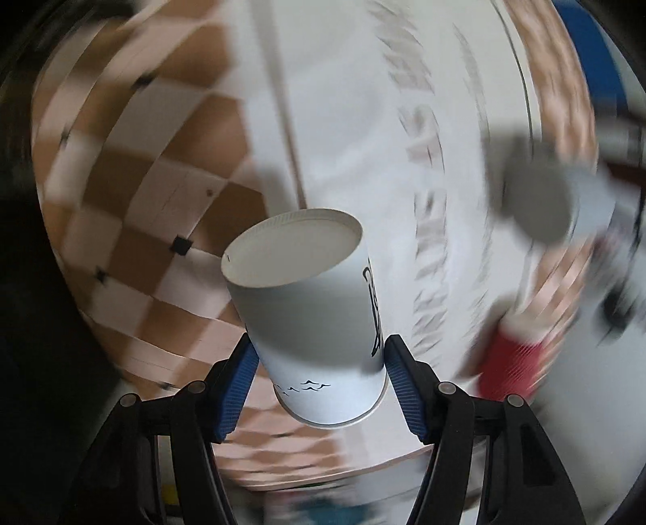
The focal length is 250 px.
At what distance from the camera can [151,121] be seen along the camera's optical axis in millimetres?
116

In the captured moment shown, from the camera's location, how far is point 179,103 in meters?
0.115

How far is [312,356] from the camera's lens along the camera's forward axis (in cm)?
8.4

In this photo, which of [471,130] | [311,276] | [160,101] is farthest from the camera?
[471,130]

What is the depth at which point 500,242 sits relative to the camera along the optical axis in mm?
195

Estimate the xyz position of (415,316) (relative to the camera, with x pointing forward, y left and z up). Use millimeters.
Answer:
(215, -87, -38)

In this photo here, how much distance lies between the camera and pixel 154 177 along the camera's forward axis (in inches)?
5.28

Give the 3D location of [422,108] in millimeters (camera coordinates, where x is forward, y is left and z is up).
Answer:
(138, -72, 118)

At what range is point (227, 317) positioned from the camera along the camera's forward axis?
0.620 ft

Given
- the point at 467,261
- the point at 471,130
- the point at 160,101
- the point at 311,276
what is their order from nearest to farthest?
the point at 311,276, the point at 160,101, the point at 471,130, the point at 467,261

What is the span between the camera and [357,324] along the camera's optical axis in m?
0.085

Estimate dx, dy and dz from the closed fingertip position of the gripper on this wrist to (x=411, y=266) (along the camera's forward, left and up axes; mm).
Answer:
(62, -72, 43)

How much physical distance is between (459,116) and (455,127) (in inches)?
0.41

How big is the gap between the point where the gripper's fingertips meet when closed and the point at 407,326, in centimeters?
12.0

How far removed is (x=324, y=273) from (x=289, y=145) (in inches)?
4.29

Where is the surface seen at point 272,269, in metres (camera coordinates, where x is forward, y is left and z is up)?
(0.078, 0.015, 0.002)

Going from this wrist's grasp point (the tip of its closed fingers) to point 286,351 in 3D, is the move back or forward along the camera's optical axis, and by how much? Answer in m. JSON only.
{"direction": "back", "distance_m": 0.045}

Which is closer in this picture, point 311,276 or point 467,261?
point 311,276

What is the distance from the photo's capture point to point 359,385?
0.098 m

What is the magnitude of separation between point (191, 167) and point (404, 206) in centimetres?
15.1

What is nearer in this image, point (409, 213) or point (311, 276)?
point (311, 276)

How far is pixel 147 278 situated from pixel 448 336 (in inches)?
11.46

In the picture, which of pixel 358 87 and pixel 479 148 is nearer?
pixel 358 87

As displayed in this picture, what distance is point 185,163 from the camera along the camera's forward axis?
0.135 meters

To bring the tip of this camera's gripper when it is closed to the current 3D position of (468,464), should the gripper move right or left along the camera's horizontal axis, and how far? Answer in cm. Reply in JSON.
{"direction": "right", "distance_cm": 3.3}

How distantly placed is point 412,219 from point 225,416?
170mm

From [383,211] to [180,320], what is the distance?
0.603 ft
